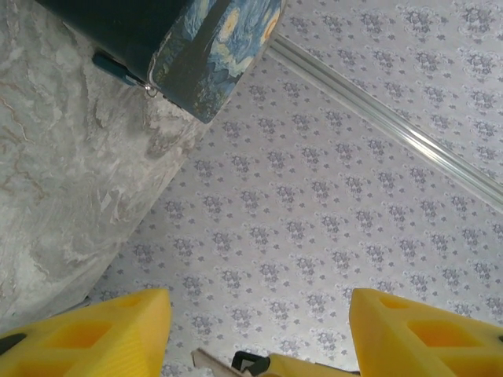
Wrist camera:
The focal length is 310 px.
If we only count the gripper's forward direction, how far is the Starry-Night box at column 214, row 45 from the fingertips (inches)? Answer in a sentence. In the pointing direction, the distance still to close between the jaws and the Starry-Night box at column 214, row 45 is 5.9 inches.
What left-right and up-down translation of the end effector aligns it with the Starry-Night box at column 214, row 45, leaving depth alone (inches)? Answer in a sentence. In its own frame, the gripper should go toward the Starry-Night box at column 214, row 45 by 1.2 inches left and 2.7 inches up.
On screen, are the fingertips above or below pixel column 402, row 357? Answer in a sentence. In the photo, the fingertips are above pixel column 402, row 357.
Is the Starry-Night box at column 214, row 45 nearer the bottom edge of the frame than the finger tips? No.
